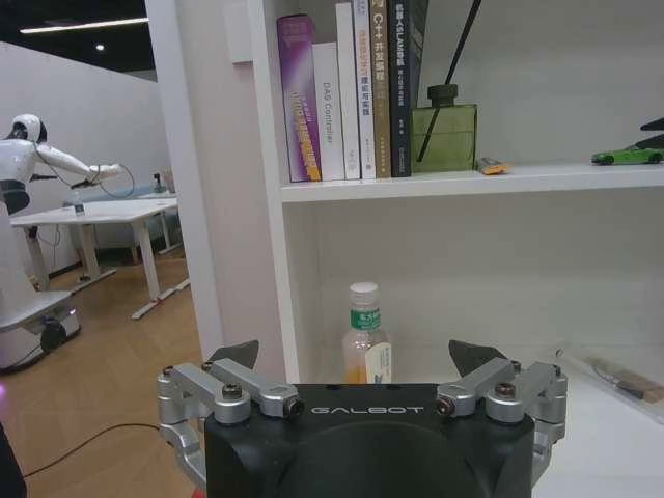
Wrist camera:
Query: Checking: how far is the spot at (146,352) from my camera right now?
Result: ~241.0 cm
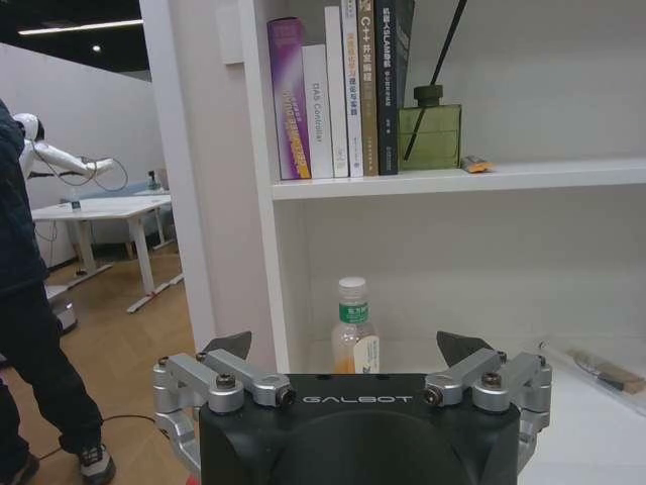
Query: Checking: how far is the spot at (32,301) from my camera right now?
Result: ~121.8 cm
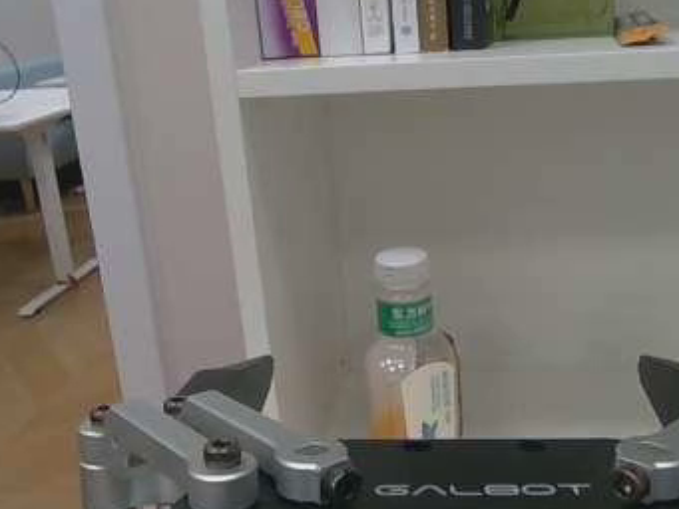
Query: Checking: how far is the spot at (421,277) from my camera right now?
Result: ~56.1 cm
